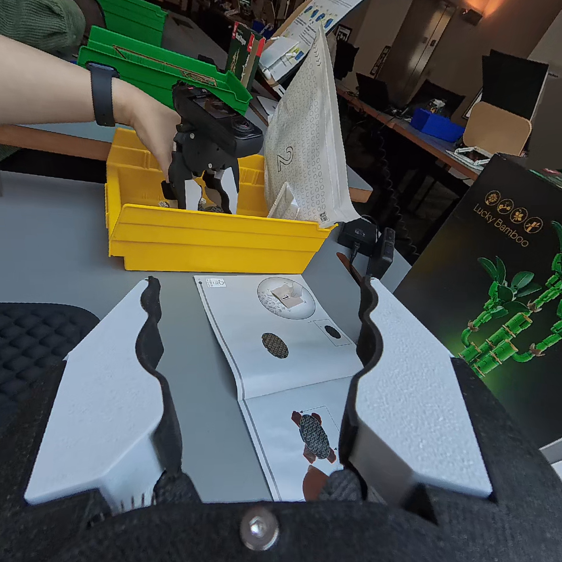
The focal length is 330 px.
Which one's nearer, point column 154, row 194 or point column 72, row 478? point column 72, row 478
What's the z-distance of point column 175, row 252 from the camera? 16.0 inches
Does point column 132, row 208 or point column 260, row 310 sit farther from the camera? point column 260, row 310
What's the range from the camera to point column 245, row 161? 22.7 inches
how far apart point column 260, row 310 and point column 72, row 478 14.9 inches
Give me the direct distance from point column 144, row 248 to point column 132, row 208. 2.4 inches
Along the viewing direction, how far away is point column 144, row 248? 15.3 inches
